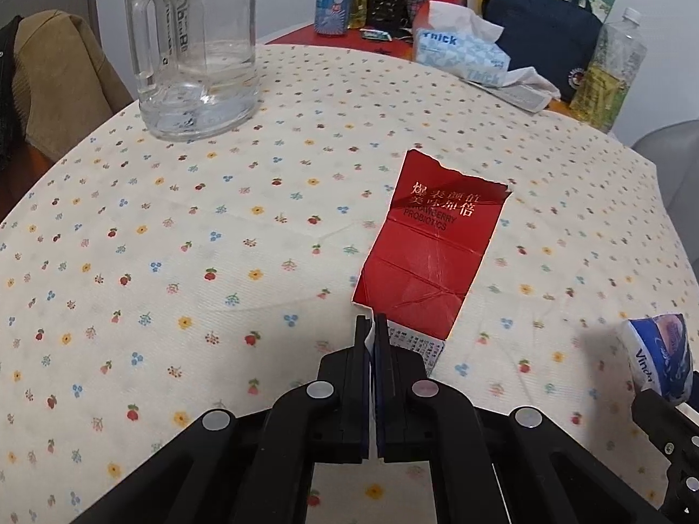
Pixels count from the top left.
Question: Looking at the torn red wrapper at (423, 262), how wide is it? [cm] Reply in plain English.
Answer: The physical width of the torn red wrapper at (423, 262) comes out to 4.6 cm.

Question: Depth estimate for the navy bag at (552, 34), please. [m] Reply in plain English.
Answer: From where the picture was taken, the navy bag at (552, 34) is about 0.428 m away.

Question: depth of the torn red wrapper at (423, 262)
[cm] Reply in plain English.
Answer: The torn red wrapper at (423, 262) lies at roughly 14.0 cm from the camera.

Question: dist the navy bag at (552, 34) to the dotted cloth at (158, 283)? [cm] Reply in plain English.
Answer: A string stretched from the navy bag at (552, 34) to the dotted cloth at (158, 283) would measure 63.8 cm.

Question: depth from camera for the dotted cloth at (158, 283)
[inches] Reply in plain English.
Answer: Seen from the camera, the dotted cloth at (158, 283) lies at a depth of 6.3 in.

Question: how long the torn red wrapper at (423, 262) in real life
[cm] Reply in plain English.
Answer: Judging from the image, the torn red wrapper at (423, 262) is about 6.7 cm long.

